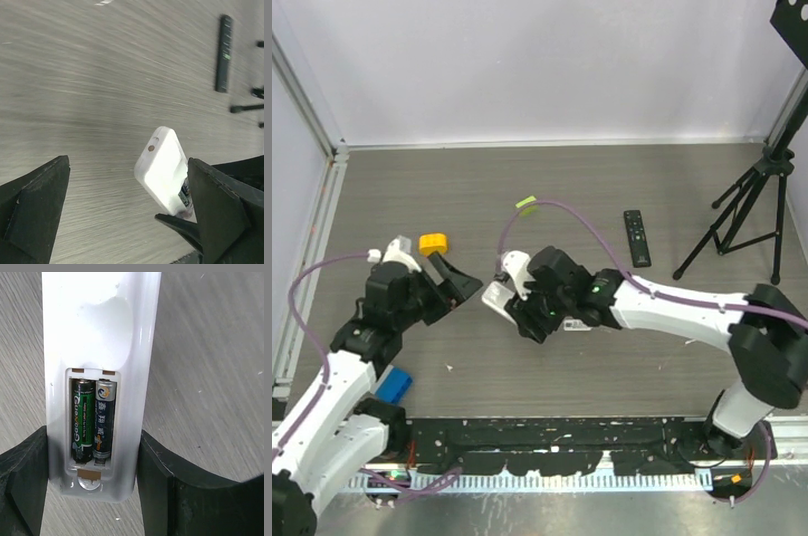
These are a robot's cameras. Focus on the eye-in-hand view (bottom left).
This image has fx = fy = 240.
The separation between the fingertips and the white remote control at column 100, row 338 measures 7 centimetres.
